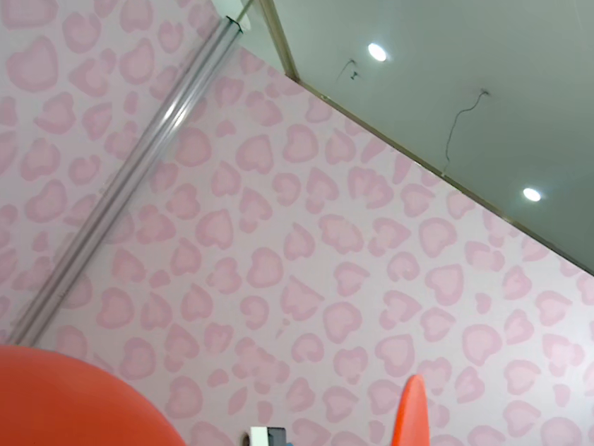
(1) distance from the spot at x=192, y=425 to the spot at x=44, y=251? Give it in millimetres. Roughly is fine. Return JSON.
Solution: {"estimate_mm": 373}
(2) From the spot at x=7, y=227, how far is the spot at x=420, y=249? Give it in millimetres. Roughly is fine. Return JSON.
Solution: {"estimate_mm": 663}
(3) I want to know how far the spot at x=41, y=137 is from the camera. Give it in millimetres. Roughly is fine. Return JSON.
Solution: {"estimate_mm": 794}
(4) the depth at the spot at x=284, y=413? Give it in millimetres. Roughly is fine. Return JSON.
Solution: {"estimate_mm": 835}
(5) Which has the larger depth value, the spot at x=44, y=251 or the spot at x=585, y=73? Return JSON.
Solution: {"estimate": "spot at x=585, y=73"}
